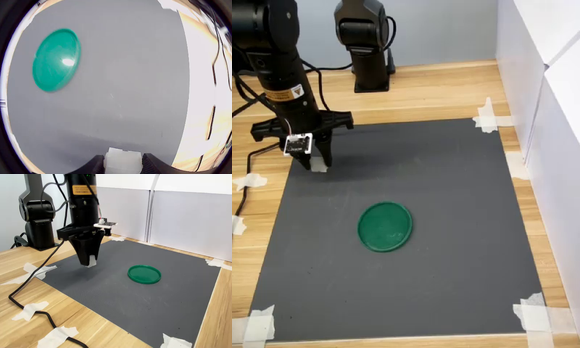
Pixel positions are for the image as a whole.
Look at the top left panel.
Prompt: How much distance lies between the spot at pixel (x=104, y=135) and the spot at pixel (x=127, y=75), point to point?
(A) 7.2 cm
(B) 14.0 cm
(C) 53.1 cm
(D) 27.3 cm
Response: A

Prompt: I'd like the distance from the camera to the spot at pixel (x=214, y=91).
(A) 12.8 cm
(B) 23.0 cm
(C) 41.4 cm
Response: A

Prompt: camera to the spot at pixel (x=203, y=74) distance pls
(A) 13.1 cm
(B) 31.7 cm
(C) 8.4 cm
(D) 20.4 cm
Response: A

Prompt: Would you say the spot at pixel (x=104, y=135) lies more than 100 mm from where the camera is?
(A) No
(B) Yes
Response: B

